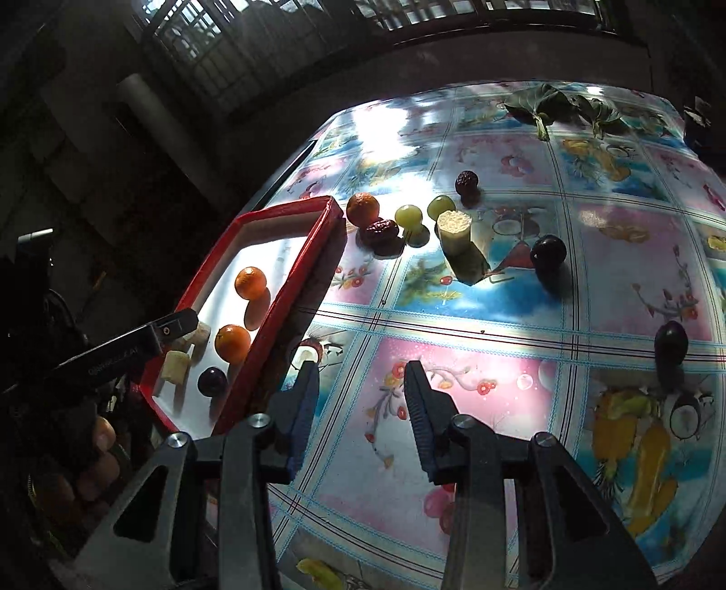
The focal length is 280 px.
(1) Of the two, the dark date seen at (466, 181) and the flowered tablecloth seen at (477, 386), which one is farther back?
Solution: The dark date.
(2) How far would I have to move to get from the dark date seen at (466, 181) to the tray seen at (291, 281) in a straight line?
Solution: Approximately 0.188 m.
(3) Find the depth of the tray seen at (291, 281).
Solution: Approximately 0.243 m.
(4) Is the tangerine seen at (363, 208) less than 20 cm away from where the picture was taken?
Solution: Nope.
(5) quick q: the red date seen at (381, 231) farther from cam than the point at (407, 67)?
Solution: Nope.
